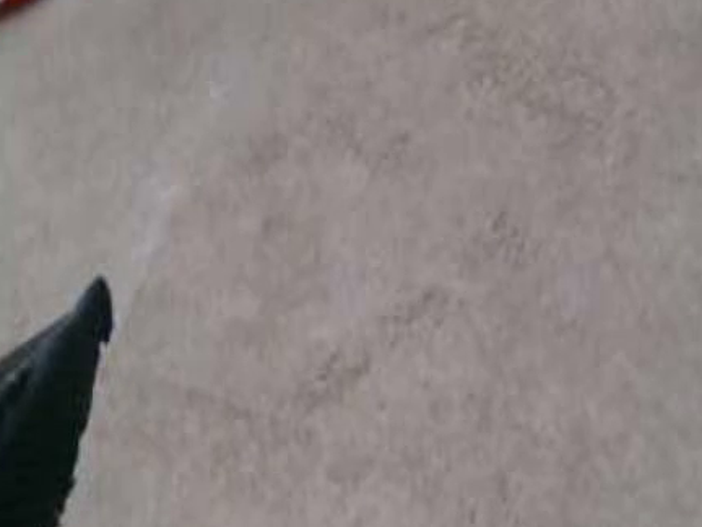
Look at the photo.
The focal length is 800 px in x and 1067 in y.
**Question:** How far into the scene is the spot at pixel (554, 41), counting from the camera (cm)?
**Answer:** Depth: 63.2 centimetres.

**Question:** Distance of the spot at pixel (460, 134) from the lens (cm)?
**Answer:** Approximately 61.7 centimetres.

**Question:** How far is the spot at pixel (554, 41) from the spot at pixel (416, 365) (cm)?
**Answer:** Roughly 24.2 centimetres in a straight line.

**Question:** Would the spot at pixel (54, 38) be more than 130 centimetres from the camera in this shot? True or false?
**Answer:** False

